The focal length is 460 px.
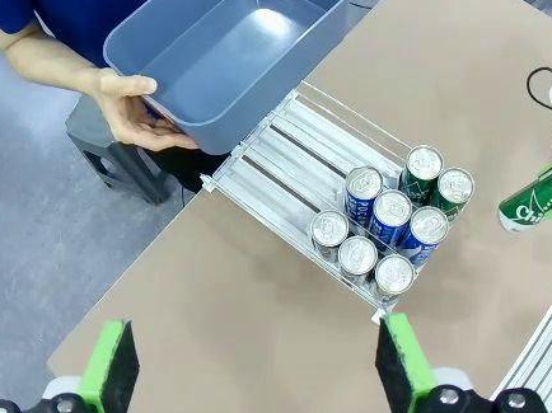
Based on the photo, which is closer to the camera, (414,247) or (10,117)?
(414,247)

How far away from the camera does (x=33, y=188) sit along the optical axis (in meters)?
1.894

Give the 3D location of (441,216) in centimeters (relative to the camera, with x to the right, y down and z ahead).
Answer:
(22.0, 1.5, 58.1)

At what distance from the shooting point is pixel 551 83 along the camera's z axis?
771 mm

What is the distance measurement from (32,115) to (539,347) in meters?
2.281

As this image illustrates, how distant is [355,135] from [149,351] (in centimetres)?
50.9

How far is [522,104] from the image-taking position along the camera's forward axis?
2.513 feet

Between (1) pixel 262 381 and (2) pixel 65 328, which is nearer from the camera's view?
(1) pixel 262 381

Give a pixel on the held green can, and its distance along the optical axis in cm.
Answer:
[536,201], 51.9 cm

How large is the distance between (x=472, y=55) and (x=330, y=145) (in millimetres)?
352

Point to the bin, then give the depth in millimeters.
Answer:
(229, 34), 592 millimeters

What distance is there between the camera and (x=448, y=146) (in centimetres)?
75.9

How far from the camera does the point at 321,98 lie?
32.35 inches

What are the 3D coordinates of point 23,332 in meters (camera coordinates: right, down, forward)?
(-1.038, 0.535, 1.653)

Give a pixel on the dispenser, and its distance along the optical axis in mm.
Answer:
(269, 162), 792 mm

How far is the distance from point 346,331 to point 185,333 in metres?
0.258

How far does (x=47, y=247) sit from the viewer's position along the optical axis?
1780mm

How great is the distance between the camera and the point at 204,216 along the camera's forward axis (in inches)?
30.70

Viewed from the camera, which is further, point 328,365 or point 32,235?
point 32,235

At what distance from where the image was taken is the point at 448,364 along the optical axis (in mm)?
647
